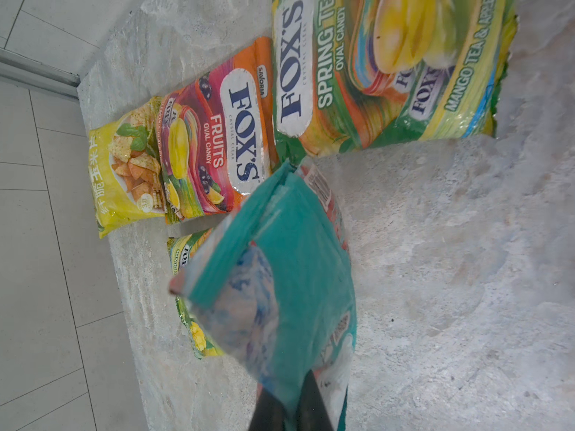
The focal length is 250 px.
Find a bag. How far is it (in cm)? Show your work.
Position in the image: (394, 68)
Endpoints: (275, 80), (500, 80)
Size in the image = 500 - 275 = 225 px
Actual size: about 13.2 cm
Depth = focal length * actual size / size in the image = 250 * 13.2 / 225 = 14.7 cm
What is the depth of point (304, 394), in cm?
7.5
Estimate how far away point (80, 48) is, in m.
0.370
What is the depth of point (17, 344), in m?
0.338
